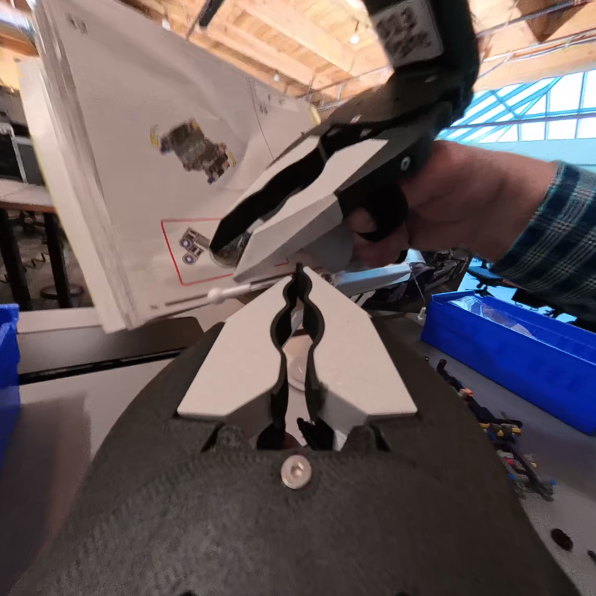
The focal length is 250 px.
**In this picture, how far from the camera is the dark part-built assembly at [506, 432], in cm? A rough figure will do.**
Approximately 29 centimetres

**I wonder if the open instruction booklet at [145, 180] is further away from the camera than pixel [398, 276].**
Nope

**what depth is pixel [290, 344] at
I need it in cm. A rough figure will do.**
Approximately 43 centimetres

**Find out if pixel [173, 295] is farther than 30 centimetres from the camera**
Nope

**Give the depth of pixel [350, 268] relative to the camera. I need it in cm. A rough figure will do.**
Approximately 23 centimetres

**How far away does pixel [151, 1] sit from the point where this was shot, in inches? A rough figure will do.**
Approximately 146 inches

